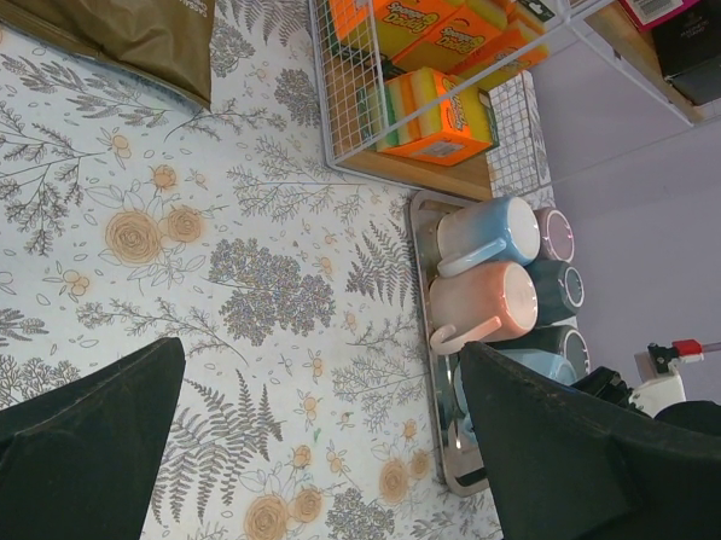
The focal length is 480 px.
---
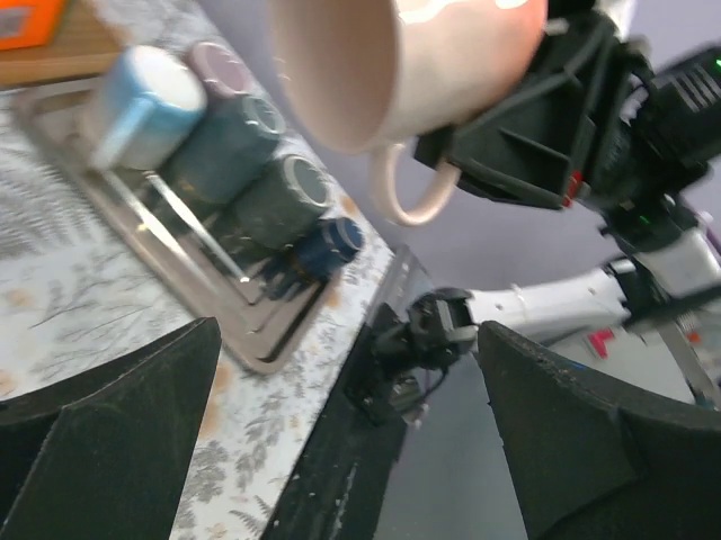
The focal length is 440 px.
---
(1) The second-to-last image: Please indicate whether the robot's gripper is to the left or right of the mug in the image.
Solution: Left
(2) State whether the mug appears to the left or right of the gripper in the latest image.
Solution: Left
